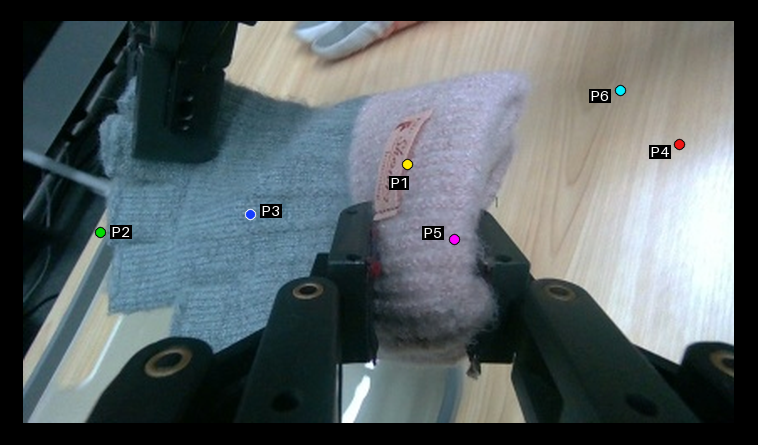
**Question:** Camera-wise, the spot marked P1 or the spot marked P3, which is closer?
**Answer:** The spot marked P1

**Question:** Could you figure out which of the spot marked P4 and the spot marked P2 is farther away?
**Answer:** The spot marked P2

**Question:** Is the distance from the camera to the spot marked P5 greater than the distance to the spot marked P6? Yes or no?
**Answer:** No

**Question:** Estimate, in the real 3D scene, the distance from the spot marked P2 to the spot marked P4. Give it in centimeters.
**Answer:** 54.6 cm

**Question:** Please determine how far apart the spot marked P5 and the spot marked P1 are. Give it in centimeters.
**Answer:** 2.6 cm

